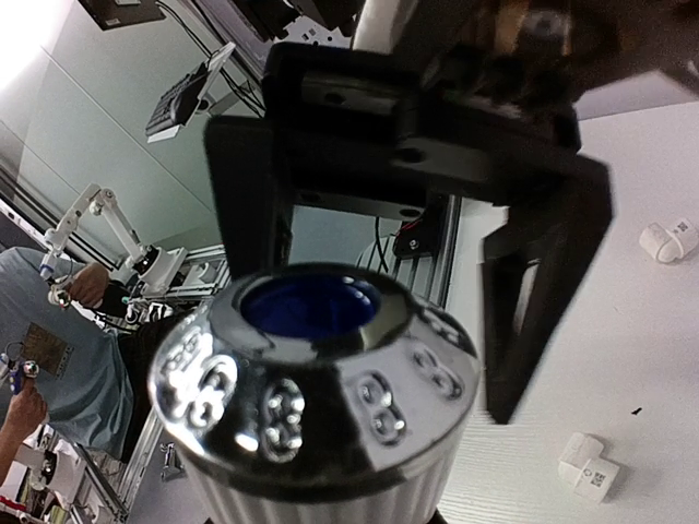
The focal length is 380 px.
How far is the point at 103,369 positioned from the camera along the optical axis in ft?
3.013

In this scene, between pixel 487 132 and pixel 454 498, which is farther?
pixel 454 498

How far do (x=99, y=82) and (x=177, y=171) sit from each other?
58.0 cm

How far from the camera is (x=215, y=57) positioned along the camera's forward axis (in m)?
0.606

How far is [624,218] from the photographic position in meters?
0.376

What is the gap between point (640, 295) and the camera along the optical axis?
12.46 inches

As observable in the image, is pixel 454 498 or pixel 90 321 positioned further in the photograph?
pixel 90 321

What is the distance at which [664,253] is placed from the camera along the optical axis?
30.0 cm

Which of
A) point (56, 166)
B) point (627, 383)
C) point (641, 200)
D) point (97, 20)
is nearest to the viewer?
point (627, 383)

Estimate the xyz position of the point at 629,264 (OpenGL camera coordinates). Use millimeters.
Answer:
(327, -2, -342)

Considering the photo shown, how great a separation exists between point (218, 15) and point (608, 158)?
70.1 cm

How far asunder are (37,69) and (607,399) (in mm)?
2225

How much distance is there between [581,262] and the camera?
99 millimetres

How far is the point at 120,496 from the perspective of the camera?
1.933 ft

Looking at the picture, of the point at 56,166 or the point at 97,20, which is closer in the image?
the point at 97,20

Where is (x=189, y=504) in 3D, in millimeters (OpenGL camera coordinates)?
(-245, -390, -487)

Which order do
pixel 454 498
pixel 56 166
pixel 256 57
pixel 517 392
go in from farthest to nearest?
pixel 56 166 > pixel 256 57 > pixel 454 498 > pixel 517 392

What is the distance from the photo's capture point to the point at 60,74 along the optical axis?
1245 millimetres

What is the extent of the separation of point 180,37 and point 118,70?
14.97 inches

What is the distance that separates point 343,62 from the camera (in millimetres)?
94

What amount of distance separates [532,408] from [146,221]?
223.6cm

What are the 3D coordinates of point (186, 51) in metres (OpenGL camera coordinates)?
(-0.547, 0.744, -1.109)

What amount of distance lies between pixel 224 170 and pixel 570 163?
0.099 meters
